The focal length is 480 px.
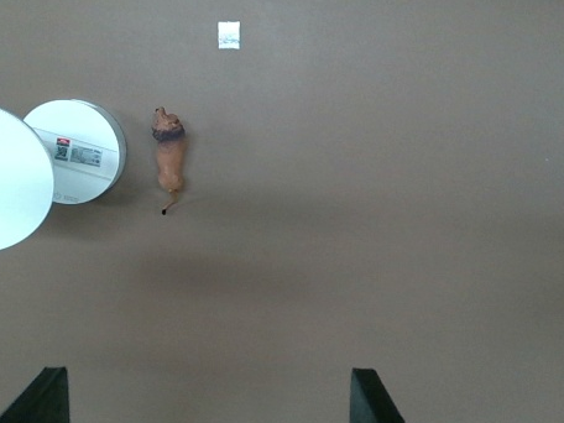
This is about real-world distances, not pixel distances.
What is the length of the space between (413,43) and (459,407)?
483 millimetres

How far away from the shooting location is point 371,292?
62.6 centimetres

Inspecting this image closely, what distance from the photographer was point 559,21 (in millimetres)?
574

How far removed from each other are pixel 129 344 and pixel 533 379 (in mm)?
543

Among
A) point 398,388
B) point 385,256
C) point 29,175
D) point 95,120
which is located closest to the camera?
point 29,175

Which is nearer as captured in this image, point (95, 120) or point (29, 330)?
point (95, 120)

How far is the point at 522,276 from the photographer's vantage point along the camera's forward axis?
25.32 inches

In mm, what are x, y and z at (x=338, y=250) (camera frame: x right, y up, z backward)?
(69, -48, -609)

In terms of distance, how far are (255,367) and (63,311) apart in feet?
0.846

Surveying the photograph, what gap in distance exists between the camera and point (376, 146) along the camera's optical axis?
23.01 inches

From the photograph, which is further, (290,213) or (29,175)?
(290,213)

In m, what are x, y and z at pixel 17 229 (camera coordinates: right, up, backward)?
(-0.204, -0.014, -0.354)

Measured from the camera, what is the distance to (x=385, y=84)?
22.38 inches

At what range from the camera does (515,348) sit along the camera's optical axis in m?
0.666

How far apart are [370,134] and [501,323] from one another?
31.0 cm

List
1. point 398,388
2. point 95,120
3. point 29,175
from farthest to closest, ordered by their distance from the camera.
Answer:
point 398,388
point 95,120
point 29,175

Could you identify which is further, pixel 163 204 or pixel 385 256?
pixel 385 256

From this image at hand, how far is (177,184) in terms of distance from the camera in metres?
0.544

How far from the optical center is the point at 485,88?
0.583 meters

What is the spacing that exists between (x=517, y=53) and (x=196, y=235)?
437 millimetres

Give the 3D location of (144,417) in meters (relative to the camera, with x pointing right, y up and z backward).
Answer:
(-0.185, -0.276, -0.634)

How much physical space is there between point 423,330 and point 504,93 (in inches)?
12.30

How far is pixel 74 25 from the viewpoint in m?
0.516
